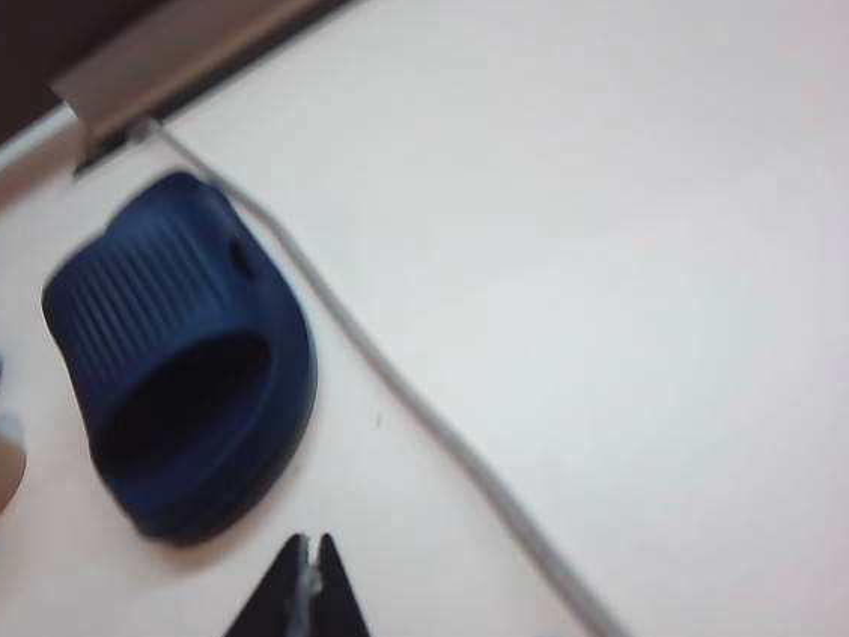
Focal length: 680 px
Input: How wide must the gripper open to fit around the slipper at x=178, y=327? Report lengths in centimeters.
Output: 11.1 centimeters
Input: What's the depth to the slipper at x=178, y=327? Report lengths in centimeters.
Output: 29.9 centimeters
